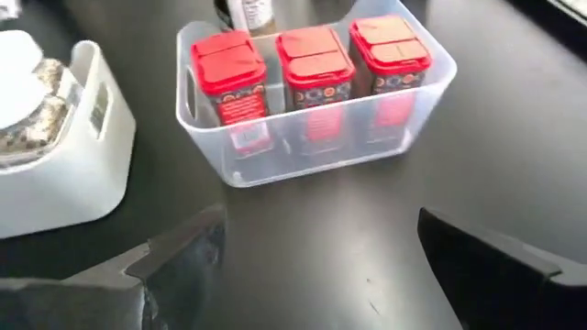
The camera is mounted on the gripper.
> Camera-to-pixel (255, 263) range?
20.9 cm.
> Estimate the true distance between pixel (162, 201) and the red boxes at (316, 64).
16.1 cm.
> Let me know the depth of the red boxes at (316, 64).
20.5 cm.
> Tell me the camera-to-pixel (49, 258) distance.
21.6 cm.
